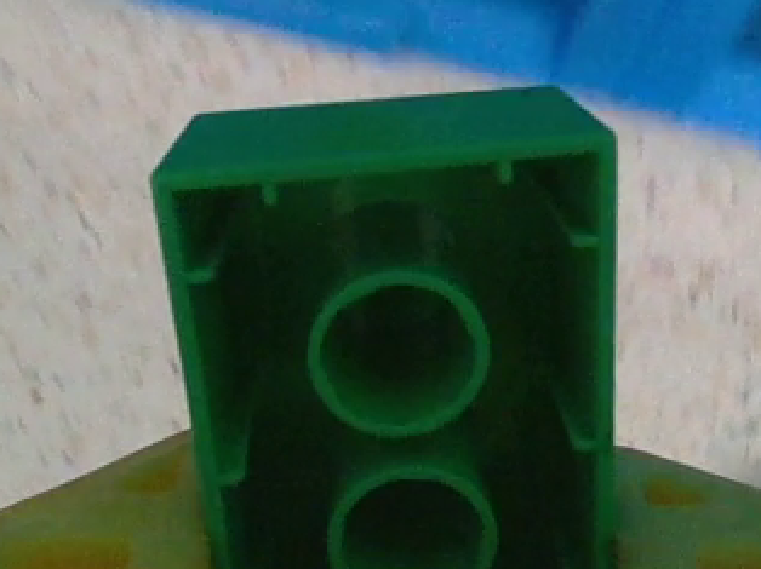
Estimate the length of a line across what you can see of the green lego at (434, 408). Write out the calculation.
Physical size ~ 3.2 cm
Opposite edges: (195, 429), (611, 394)
Size in the image = sqrt((611 - 195)**2 + (429 - 394)**2) = 417 px
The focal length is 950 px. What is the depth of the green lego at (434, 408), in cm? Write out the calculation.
Depth = focal length * physical size / size in the image = 950 * 3.2 / 417 = 7.3 cm
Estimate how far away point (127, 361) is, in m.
0.23
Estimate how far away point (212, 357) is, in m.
0.07
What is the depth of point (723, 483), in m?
0.08
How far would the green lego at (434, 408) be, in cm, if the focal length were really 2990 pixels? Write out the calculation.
Depth = focal length * physical size / size in the image = 2990 * 3.2 / 417 = 22.9 cm
